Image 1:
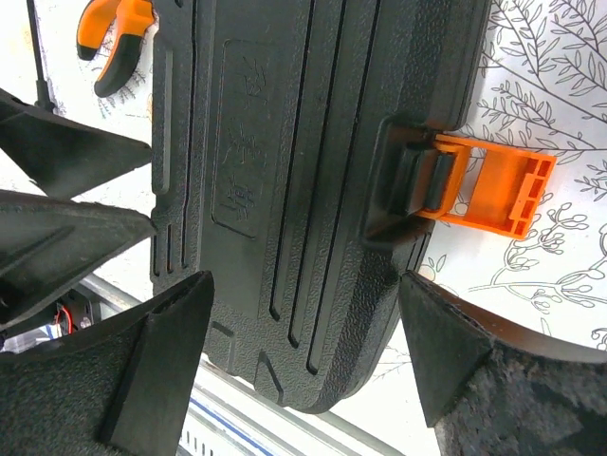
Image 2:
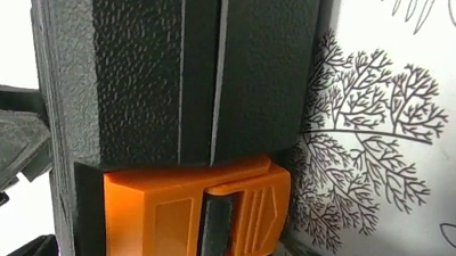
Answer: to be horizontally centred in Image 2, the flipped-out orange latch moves right.
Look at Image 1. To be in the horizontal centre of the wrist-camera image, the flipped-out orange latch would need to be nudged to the left.
